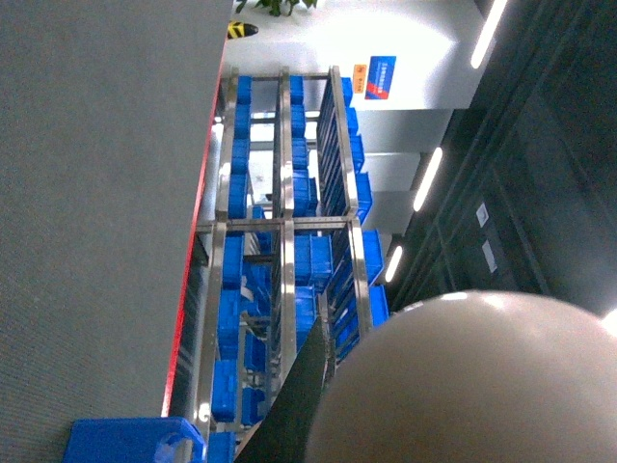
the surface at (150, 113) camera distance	48.2 cm.
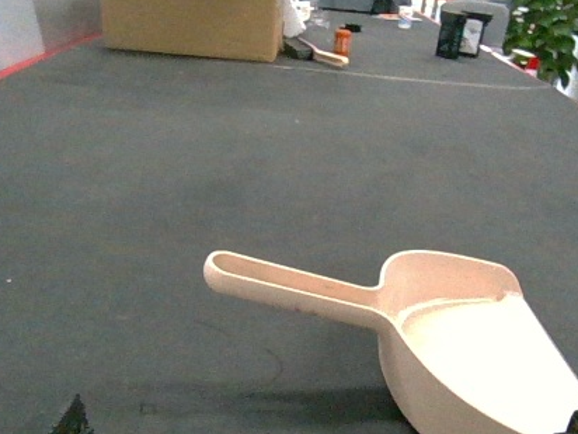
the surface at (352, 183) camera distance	83.5 cm.
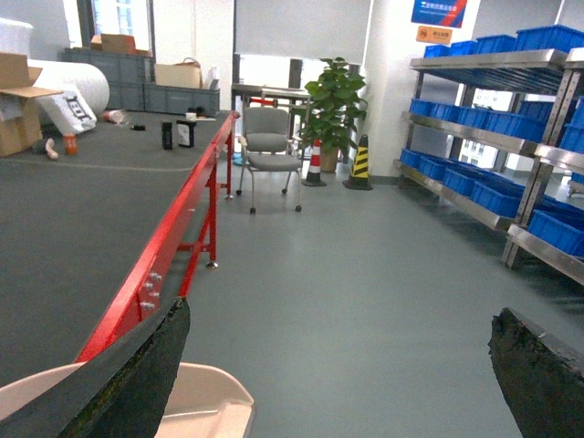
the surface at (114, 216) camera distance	102.2 cm.
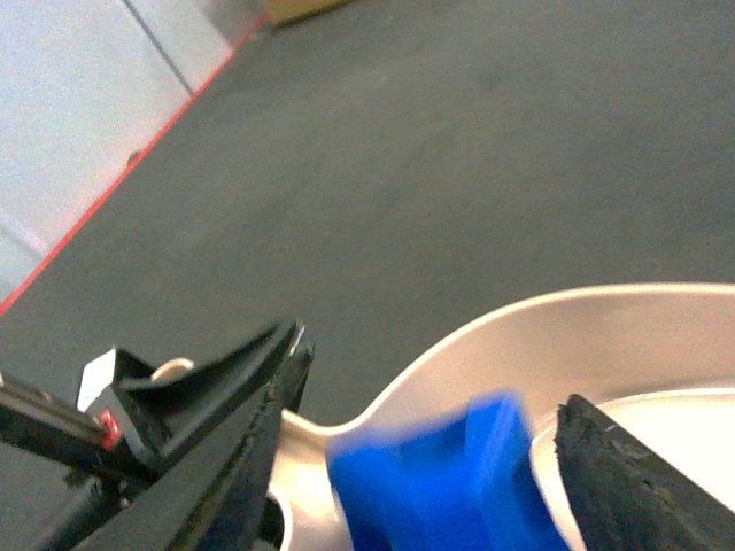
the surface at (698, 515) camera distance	6.5 cm.
